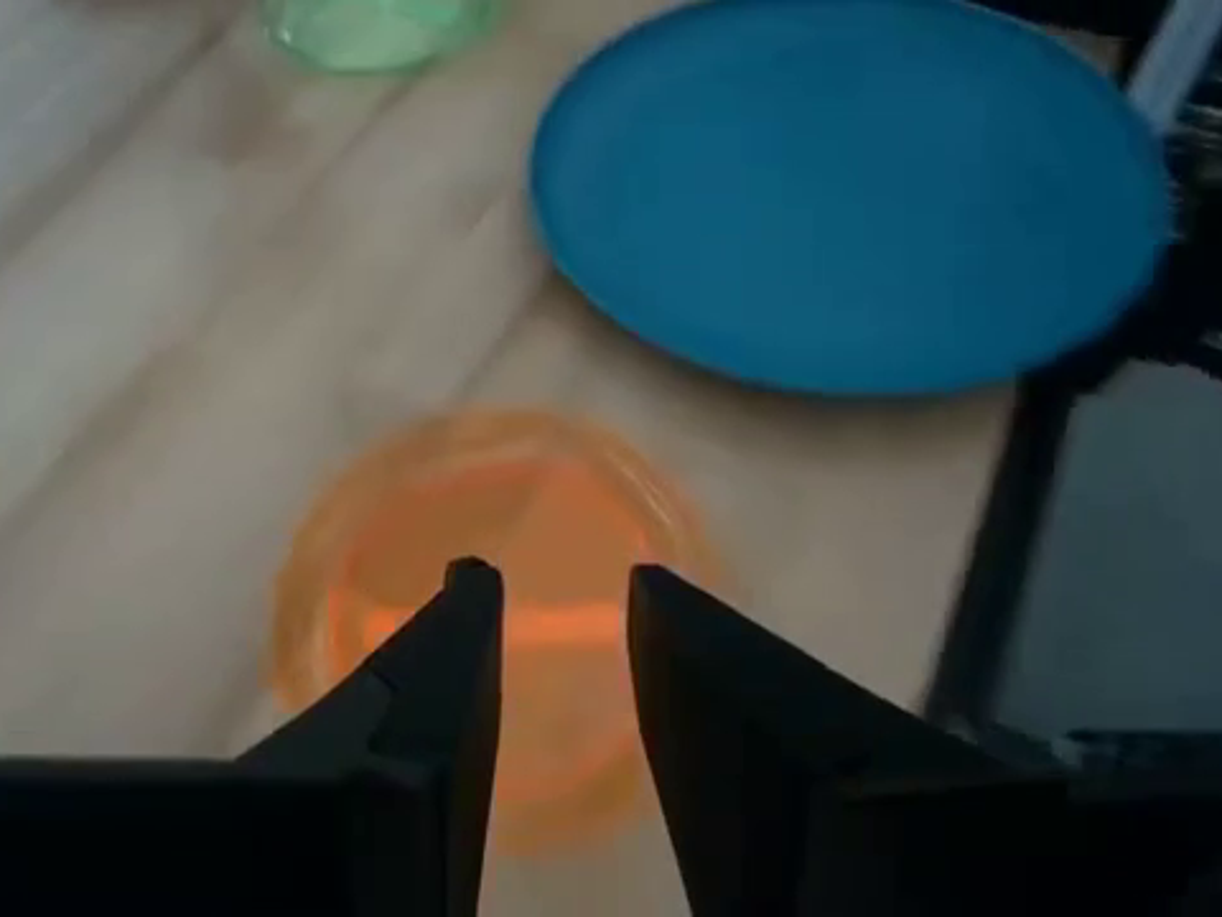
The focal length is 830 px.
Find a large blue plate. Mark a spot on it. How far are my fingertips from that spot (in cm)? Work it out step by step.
Where the fingertips would meet: pixel (579, 612), depth ≈ 11.0 cm
Large blue plate: pixel (849, 189), depth ≈ 36.1 cm
Forward = object depth - fingertip depth = 36.1 - 11.0 = 25.1 cm
Right of the fingertips ≈ 14.2 cm
Down from the fingertips ≈ -14.2 cm
Total distance = √(forward² + right² + down²) = √(25.1² + 14.2² + (-14.2)²) = 32.1 cm
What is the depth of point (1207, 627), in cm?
26.6
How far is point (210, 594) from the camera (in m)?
0.288
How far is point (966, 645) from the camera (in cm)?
26.8
